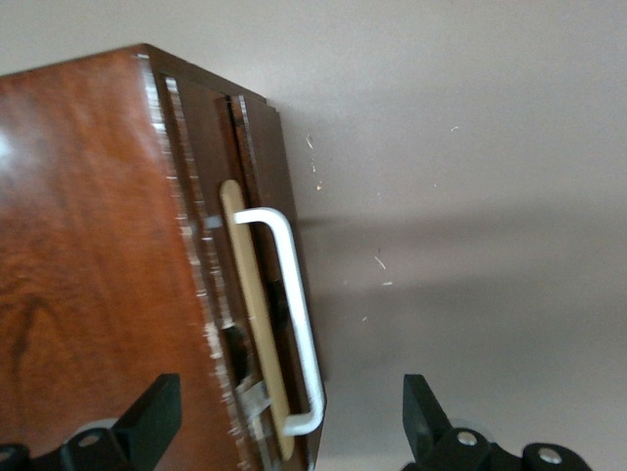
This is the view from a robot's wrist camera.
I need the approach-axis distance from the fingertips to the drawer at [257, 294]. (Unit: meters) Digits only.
0.082
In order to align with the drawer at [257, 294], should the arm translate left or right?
left
